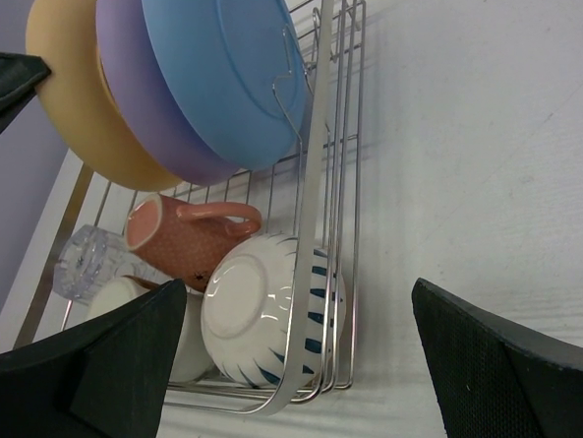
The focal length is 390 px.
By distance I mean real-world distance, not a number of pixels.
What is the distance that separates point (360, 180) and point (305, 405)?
18.2cm

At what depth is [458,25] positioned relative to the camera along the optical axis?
334 mm

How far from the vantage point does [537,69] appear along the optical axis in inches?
10.76

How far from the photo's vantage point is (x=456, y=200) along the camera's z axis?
0.885 ft

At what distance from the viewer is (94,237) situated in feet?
1.07

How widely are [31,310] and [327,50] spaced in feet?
2.12

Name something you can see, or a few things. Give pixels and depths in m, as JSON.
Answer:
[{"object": "bowl", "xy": [262, 310], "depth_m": 0.231}]

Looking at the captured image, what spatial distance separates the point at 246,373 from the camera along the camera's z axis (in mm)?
233

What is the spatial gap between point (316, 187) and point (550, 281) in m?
0.14

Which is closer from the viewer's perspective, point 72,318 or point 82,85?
point 82,85

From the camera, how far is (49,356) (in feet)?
0.24

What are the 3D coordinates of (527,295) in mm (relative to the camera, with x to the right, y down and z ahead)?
(138, 45, 220)

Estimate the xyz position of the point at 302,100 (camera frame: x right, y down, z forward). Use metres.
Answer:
(0.010, -0.105, 0.346)

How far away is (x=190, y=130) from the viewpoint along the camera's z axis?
0.28 m

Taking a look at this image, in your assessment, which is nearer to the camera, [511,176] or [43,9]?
[511,176]

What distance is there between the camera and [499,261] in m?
0.24

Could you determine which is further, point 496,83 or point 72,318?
point 72,318

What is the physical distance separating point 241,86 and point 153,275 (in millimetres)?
162
